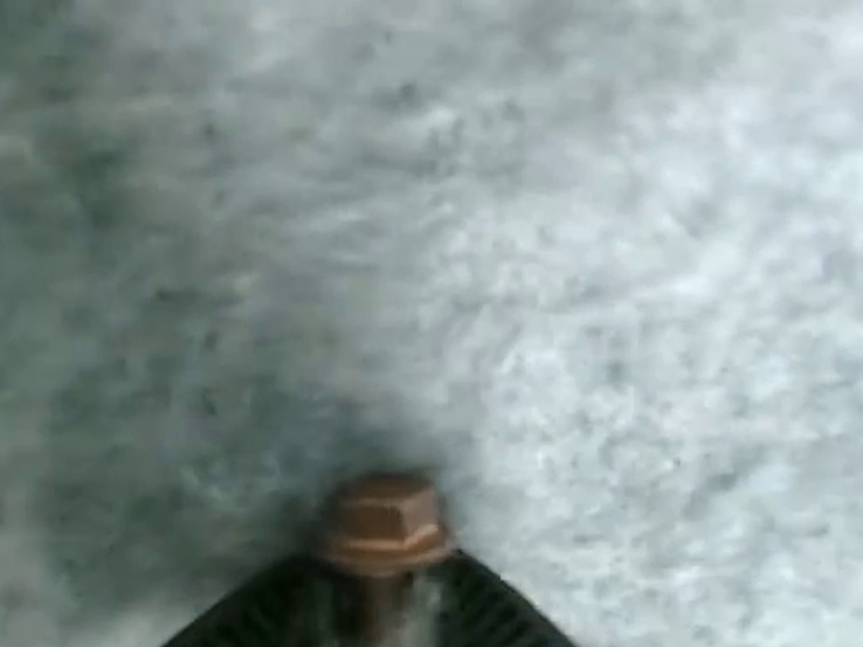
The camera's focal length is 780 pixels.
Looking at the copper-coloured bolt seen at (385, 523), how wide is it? approximately 20 mm
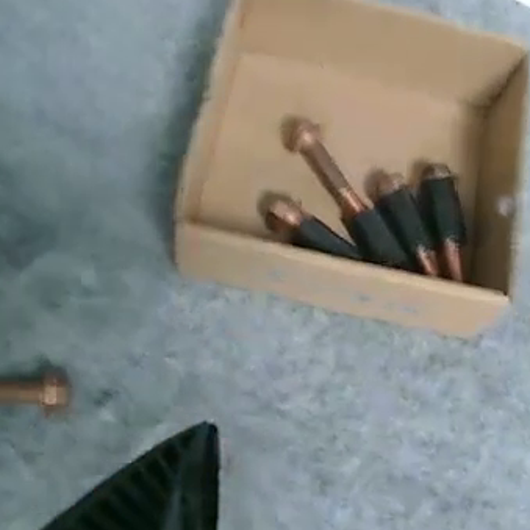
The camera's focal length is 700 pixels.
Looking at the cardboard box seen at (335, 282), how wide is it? approximately 158 mm
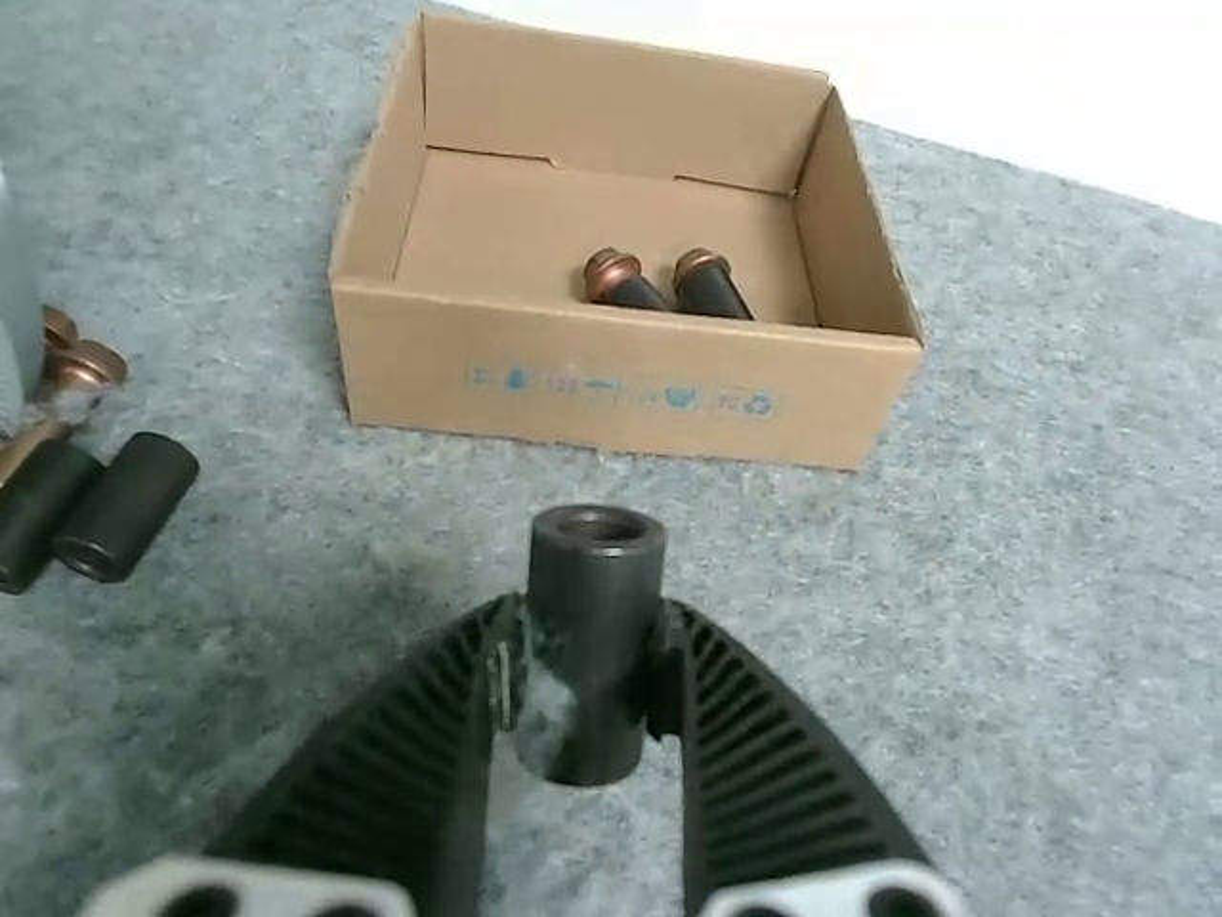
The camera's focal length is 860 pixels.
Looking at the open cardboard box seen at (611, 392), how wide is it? approximately 154 mm
